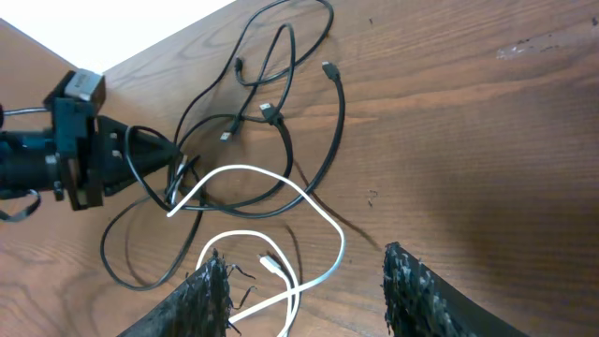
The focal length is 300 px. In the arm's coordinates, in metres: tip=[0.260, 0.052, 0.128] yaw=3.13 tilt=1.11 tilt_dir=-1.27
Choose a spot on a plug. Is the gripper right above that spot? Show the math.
Plug: pixel (329, 68)
Going straight down, the gripper lands at: (408, 325)
Offset right in the image: about -0.034 m
Offset up in the image: about 0.256 m
Image right, in the arm's axes = (cos(yaw), sin(yaw)) = (cos(3.13), sin(3.13)) = (-1.000, 0.012)
Image up, in the arm's axes = (-sin(yaw), cos(yaw)) = (-0.012, -1.000)
Move = offset right * image right + offset up * image up = -0.034 * (-1.000, 0.012) + 0.256 * (-0.012, -1.000) = (0.031, -0.256) m
Goal = tip + move = (0.260, 0.052) + (0.031, -0.256) = (0.291, -0.204) m
Distance to move = sqrt(0.031^2 + (-0.256)^2) = 0.258 m
Lined up (within 0.02 m)? 0.258 >= 0.02, so no
